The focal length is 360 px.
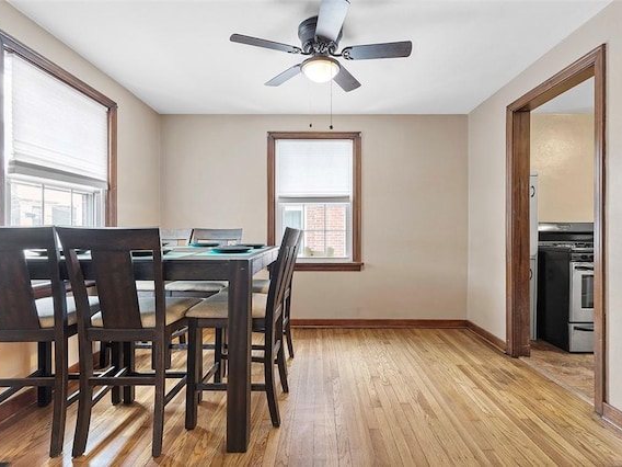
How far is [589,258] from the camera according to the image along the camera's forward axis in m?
3.26

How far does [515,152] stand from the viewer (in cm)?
312

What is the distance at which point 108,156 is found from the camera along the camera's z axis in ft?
10.4

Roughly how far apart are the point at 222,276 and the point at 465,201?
128 inches

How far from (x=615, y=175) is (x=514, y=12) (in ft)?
3.75

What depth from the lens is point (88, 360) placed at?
1.74 meters

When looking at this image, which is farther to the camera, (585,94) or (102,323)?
(585,94)

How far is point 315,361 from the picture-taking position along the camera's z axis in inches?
119

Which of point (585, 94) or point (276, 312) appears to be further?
point (585, 94)

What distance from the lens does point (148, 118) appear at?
388 centimetres

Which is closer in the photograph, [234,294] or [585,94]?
[234,294]

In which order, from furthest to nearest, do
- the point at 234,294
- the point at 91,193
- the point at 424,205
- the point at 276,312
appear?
the point at 424,205, the point at 91,193, the point at 276,312, the point at 234,294

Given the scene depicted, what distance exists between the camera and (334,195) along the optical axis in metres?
4.17

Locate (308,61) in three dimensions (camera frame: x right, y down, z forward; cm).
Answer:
(-2, -108, 230)

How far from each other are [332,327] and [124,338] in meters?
2.67

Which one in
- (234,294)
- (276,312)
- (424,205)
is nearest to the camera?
(234,294)

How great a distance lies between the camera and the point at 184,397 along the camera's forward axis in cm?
238

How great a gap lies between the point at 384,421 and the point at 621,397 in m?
1.30

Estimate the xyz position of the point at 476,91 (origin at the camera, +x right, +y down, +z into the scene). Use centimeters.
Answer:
(158, -134, 342)

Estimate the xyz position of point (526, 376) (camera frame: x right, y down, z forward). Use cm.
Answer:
(162, 107, 271)

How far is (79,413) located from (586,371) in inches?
135

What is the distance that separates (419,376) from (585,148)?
3257 millimetres

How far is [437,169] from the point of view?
4.10 m
